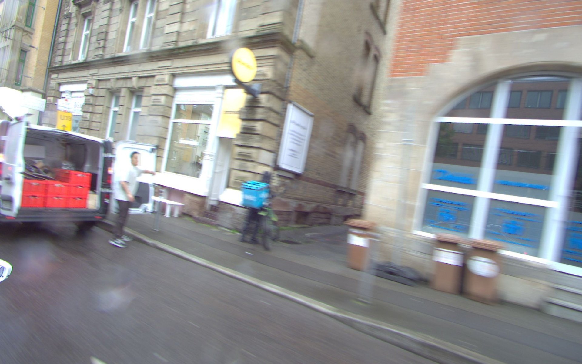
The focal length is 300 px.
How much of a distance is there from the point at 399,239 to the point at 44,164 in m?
7.21

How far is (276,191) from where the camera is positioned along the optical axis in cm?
860

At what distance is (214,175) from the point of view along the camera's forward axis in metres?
9.11

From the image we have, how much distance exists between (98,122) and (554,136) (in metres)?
16.5

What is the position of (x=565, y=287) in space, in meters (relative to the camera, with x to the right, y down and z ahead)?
(4.18, 1.44, 4.58)

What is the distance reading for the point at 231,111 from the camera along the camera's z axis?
8.56 m

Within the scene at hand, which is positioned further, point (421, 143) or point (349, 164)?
point (349, 164)

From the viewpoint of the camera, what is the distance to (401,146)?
19.3 feet

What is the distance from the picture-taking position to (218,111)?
892 centimetres

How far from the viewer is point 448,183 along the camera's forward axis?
18.6ft

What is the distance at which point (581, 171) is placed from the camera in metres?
9.04

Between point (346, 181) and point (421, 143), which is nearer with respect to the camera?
point (421, 143)

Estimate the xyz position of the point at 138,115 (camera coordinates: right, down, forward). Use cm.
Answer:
(-611, -286, 1191)

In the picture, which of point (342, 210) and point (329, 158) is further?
point (342, 210)

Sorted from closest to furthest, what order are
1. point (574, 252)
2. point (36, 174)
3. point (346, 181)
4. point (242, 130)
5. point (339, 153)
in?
1. point (574, 252)
2. point (36, 174)
3. point (242, 130)
4. point (339, 153)
5. point (346, 181)

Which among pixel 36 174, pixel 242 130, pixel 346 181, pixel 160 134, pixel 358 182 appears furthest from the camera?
pixel 358 182

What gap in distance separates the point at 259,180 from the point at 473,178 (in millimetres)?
4134

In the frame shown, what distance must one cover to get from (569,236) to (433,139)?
263 cm

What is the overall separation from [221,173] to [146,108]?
4.12m

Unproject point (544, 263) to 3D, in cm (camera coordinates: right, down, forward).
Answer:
(393, 110, 467)

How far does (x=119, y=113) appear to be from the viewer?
1177cm

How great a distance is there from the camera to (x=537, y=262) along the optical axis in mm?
4712

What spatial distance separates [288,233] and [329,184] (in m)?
3.33
